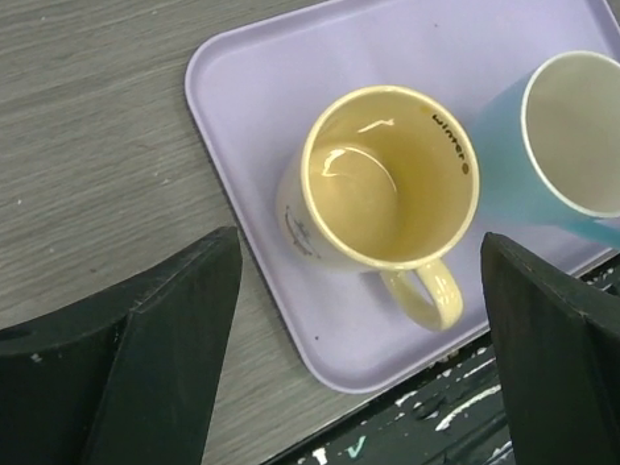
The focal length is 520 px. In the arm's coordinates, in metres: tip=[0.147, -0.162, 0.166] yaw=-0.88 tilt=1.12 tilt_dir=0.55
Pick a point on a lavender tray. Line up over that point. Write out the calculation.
Lavender tray: pixel (261, 87)
Going straight down, the gripper lands at: (284, 265)
Offset right in the image ≈ -0.019 m
Offset up in the image ≈ 0.104 m
Image right, in the arm's axes = (cos(yaw), sin(yaw)) = (cos(-0.88), sin(-0.88)) = (0.637, -0.771)
Image up, in the arm's axes = (-sin(yaw), cos(yaw)) = (0.771, 0.637)
Move = offset right · image right + offset up · image up = -0.019 · (0.637, -0.771) + 0.104 · (0.771, 0.637) = (0.068, 0.081) m
Goal = tip + move = (0.147, -0.162) + (0.068, 0.081) = (0.215, -0.081) m
Length of the move = √(0.068² + 0.081²) = 0.106 m
Already lined up (within 0.02 m)? 0.106 ≥ 0.02, so no
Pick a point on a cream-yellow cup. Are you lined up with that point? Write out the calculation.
Cream-yellow cup: pixel (387, 192)
Going straight down, the gripper lands at: (284, 265)
Offset right in the image ≈ 0.058 m
Offset up in the image ≈ 0.045 m
Image right, in the arm's axes = (cos(yaw), sin(yaw)) = (cos(-0.88), sin(-0.88)) = (0.637, -0.771)
Image up, in the arm's axes = (-sin(yaw), cos(yaw)) = (0.771, 0.637)
Move = offset right · image right + offset up · image up = 0.058 · (0.637, -0.771) + 0.045 · (0.771, 0.637) = (0.072, -0.016) m
Goal = tip + move = (0.147, -0.162) + (0.072, -0.016) = (0.219, -0.178) m
Length of the move = √(0.072² + (-0.016)²) = 0.074 m
Lined up (within 0.02 m)? 0.074 ≥ 0.02, so no
